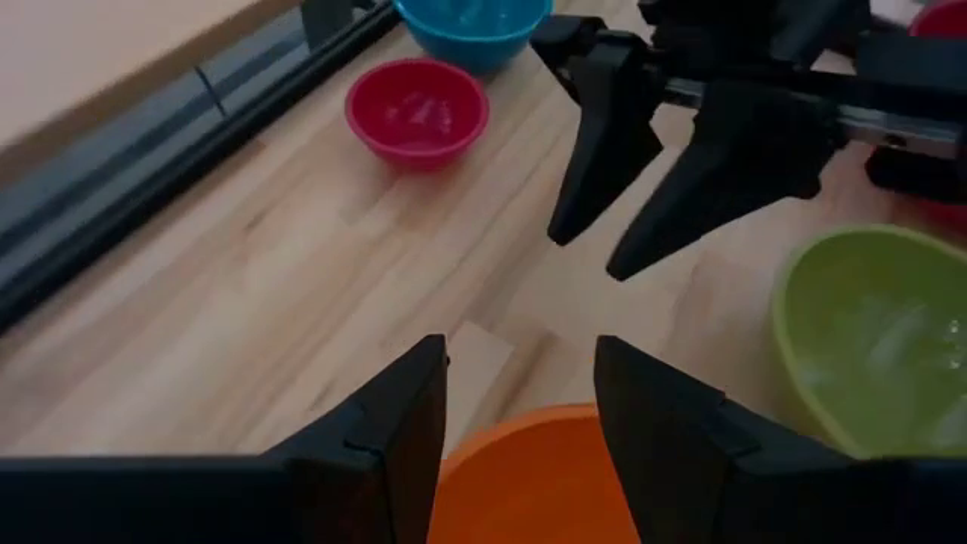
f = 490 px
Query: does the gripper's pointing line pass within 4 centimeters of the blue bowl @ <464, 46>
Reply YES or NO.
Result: NO
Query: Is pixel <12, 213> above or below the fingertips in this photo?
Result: In the photo, pixel <12, 213> is above the fingertips.
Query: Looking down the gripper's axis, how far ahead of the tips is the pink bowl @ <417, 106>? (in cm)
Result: Estimated 37.2 centimeters.
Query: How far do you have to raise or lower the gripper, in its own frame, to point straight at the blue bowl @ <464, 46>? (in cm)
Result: You'd move 10.1 centimeters up.
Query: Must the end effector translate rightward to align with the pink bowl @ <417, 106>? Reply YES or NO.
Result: NO
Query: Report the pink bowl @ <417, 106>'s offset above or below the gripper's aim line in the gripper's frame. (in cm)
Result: Move 5.0 centimeters up.
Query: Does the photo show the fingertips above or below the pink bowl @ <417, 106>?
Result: In the photo, the fingertips are below the pink bowl @ <417, 106>.
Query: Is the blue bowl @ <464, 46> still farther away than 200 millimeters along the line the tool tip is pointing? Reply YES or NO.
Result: YES
